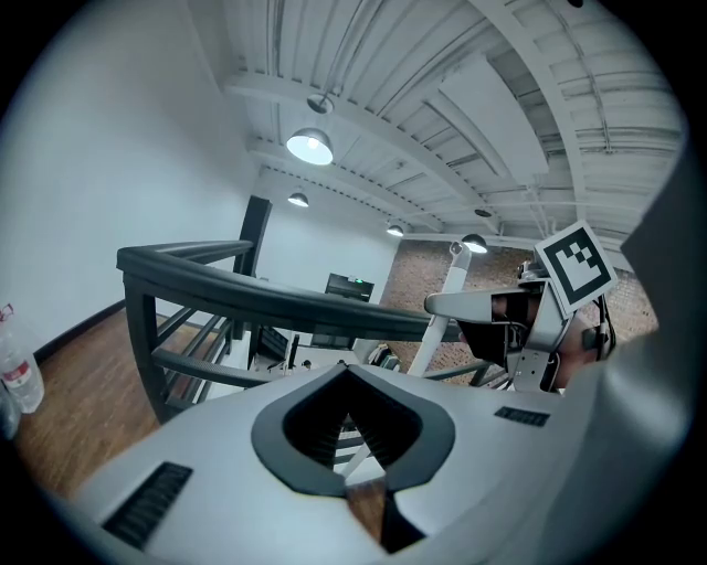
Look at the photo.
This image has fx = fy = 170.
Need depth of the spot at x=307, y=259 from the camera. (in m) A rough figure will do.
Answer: 5.47 meters.
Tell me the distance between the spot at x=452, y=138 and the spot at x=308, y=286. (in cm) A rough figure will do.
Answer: 540 centimeters.
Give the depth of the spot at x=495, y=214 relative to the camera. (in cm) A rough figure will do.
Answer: 306 centimeters.
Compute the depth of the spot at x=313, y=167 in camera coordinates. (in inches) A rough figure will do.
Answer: 135 inches.
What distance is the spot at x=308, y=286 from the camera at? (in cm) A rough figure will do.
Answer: 569 centimeters.
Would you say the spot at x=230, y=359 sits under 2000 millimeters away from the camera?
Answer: Yep.
